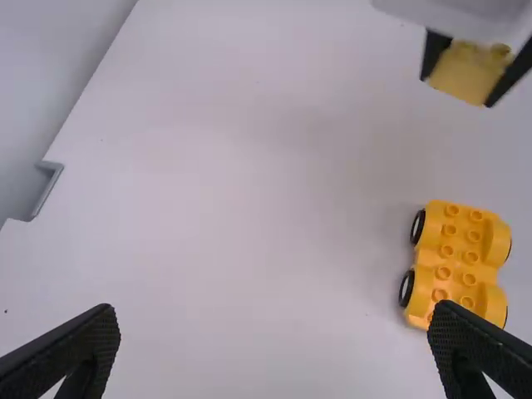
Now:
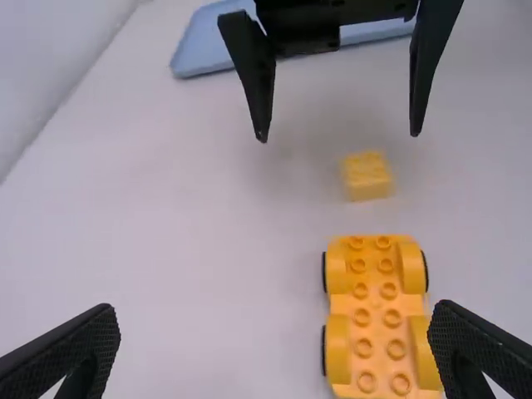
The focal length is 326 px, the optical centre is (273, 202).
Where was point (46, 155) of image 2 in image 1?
[146, 37]
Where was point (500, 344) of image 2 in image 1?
on the gripper
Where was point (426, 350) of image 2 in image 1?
[492, 311]
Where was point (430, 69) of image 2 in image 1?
moved
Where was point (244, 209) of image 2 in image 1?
[346, 147]
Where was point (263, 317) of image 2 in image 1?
[353, 248]
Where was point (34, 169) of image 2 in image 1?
[136, 51]
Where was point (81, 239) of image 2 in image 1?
[190, 139]
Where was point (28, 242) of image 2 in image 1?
[141, 129]
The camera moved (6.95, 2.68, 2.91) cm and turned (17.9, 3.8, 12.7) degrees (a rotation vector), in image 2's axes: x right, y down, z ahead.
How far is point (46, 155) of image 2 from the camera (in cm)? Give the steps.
In image 1: (146, 37)
Lens distortion: small
With the camera's turn undone = (146, 37) rotated by (-17.9, -3.8, -12.7) degrees = (112, 178)
Disparity in x = 112 − 46 = 66 px
Pixels from centre = 112 − 273 = -161 px
Depth = (focal length × move right − pixels from centre × move ahead) / disparity = (326 × 6.95 − (-161) × 2.91) / 66 = (2265.7 − (-468.51)) / 66 = 2734.21 / 66 = 41.4 cm
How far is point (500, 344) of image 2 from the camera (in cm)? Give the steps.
In image 1: it moves with the camera, so can't triangulate
Estimated depth ≈ 6.7 cm
